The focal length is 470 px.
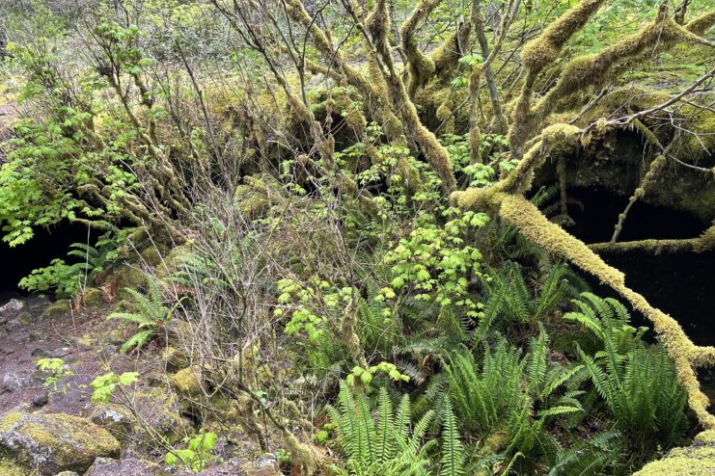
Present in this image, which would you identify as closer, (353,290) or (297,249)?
(353,290)

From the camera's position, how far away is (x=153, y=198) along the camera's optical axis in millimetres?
5573

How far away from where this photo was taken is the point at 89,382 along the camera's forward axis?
556 centimetres

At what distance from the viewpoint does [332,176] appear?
183 inches

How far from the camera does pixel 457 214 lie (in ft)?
18.0

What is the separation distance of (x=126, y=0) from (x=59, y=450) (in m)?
8.05

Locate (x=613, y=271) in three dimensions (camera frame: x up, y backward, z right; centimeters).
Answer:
(-28, -400, 212)

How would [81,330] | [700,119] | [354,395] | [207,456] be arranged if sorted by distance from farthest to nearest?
[81,330]
[700,119]
[354,395]
[207,456]

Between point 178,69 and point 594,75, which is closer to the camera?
point 594,75

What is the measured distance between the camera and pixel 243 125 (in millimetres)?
7241

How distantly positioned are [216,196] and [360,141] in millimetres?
3149

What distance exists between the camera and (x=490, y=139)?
573 centimetres

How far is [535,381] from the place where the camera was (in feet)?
14.2

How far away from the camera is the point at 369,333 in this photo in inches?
206

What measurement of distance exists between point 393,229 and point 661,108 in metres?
2.91

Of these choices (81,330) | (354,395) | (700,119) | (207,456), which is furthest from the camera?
(81,330)

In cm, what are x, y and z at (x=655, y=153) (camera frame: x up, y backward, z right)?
(96, -553, 339)

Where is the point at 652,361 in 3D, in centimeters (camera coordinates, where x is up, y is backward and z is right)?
(-108, -419, 256)

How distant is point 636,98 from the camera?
5347 mm

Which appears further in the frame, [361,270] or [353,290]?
[361,270]

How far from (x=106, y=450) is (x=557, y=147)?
5791mm

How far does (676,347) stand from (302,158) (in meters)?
3.52

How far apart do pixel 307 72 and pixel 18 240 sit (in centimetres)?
525
